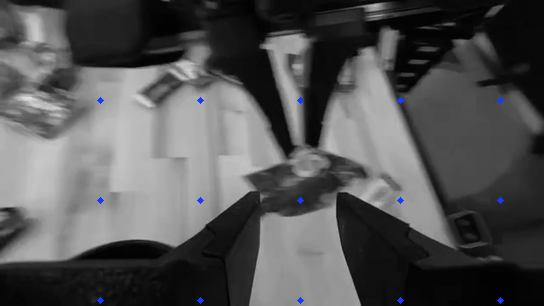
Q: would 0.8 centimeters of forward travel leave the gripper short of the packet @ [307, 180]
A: yes
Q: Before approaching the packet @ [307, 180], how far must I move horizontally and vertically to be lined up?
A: right 0.5 centimeters, up 0.2 centimeters
